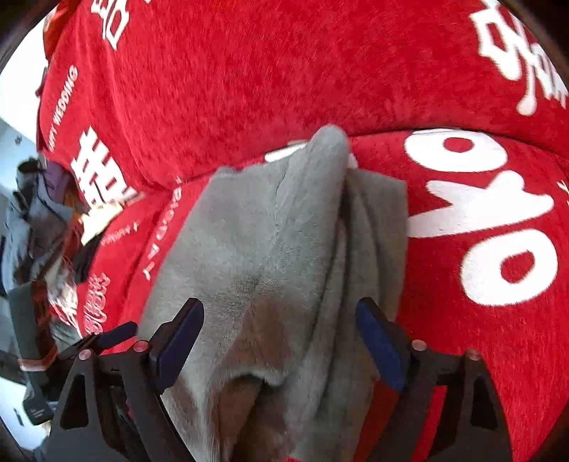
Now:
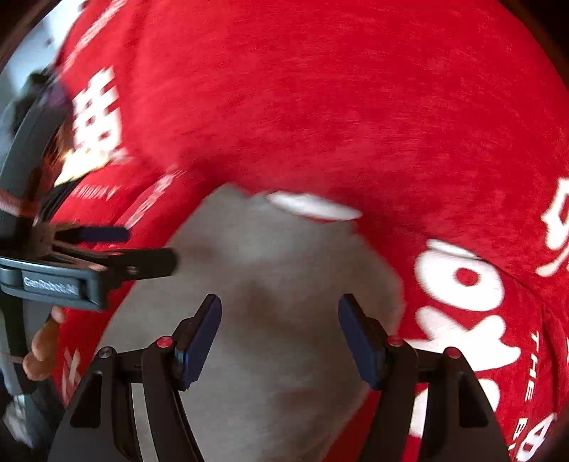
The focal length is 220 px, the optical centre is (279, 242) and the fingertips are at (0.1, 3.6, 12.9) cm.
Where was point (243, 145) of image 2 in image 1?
[223, 124]
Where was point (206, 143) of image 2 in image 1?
[196, 139]
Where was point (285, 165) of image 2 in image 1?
[259, 123]
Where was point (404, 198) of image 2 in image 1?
[357, 99]
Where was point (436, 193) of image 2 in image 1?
[377, 81]
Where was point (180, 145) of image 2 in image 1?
[177, 154]
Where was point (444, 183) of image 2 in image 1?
[376, 69]
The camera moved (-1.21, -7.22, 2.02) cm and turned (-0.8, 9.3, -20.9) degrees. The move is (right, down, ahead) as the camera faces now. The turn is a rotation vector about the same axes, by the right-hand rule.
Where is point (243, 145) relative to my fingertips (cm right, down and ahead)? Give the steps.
Same point in image 1: (223, 124)
Lens distortion: too large to triangulate
Estimated depth ≈ 20.2 cm
Right of the camera ≈ -3.6 cm
Down from the camera ≈ -9.7 cm
From the fingertips = (right, down, depth) − fingertips = (-3.6, -9.7, 20.2) − (0.1, 3.6, 12.9) = (-3.7, -13.3, 7.3) cm
Between the fingers? no
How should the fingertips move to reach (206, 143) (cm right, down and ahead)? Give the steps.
Same point in image 1: (196, 139)
Lens distortion: too large to triangulate
Estimated depth ≈ 22.3 cm
Right of the camera ≈ -8.3 cm
Down from the camera ≈ -11.3 cm
From the fingertips = (right, down, depth) − fingertips = (-8.3, -11.3, 22.3) − (0.1, 3.6, 12.9) = (-8.4, -14.9, 9.4) cm
Between the fingers? no
